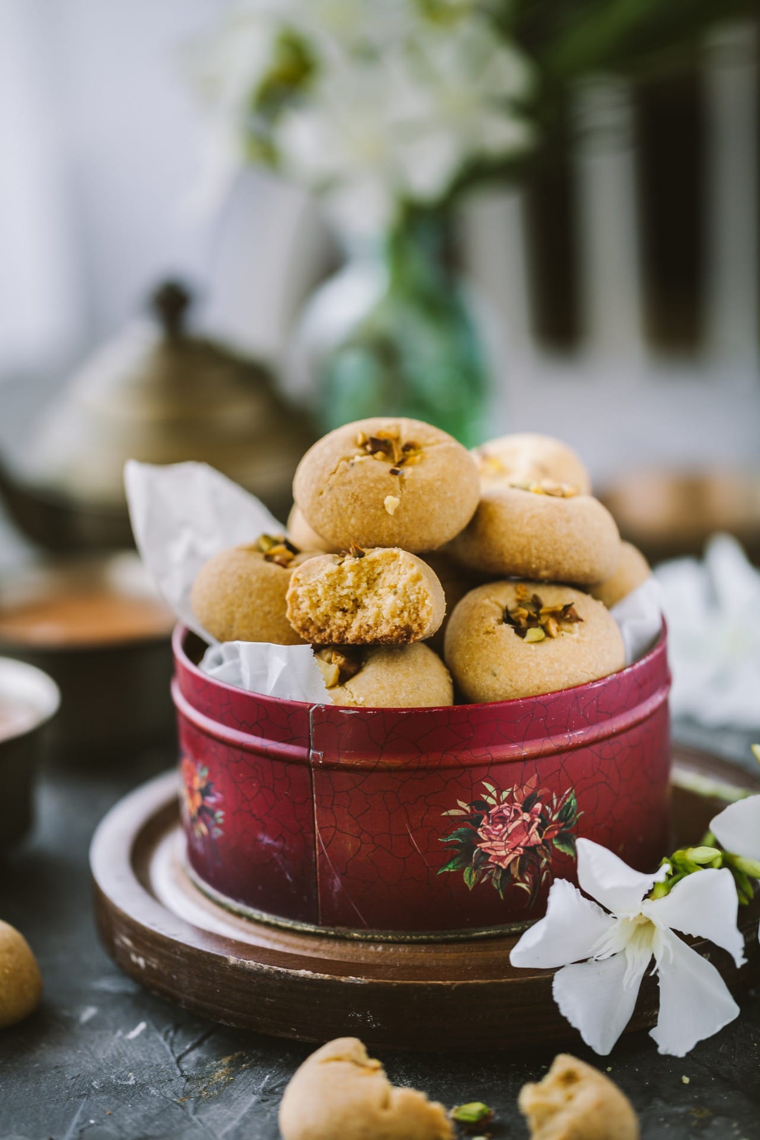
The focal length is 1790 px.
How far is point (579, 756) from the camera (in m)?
0.48
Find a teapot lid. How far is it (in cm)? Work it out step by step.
Position in the image: (162, 408)
Opposite edges: (34, 433), (274, 388)
Apparent size = sqrt((274 - 34)**2 + (433 - 388)**2) = 244 px
Real size ~ 10.6 cm
Distance from the camera = focal length * real size / apparent size = 1790 * 10.6 / 244 = 77.8 cm
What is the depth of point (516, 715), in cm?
46.4
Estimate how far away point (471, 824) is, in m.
0.47
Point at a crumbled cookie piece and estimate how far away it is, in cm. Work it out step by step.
Position in the image: (365, 598)
Opposite edges: (287, 599), (445, 598)
Apparent size = sqrt((445 - 287)**2 + (599 - 598)**2) = 158 px
Real size ~ 4.0 cm
Distance from the camera = focal length * real size / apparent size = 1790 * 4.0 / 158 = 45.3 cm
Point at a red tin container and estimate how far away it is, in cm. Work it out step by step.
Position in the image: (416, 800)
Opposite edges: (183, 814), (665, 784)
Apparent size = sqrt((665 - 183)**2 + (814 - 784)**2) = 483 px
Real size ~ 12.9 cm
Distance from the camera = focal length * real size / apparent size = 1790 * 12.9 / 483 = 47.8 cm
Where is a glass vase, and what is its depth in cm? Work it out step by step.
Position in the image: (399, 335)
Opposite edges: (383, 240), (415, 417)
Apparent size = sqrt((415 - 383)**2 + (417 - 240)**2) = 180 px
Real size ~ 8.4 cm
Distance from the camera = focal length * real size / apparent size = 1790 * 8.4 / 180 = 83.5 cm
